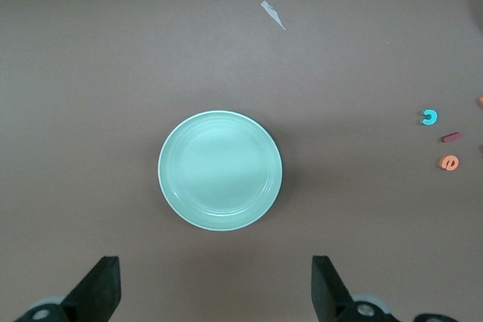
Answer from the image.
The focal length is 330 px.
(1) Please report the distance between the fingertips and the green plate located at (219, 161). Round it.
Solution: ~15 inches
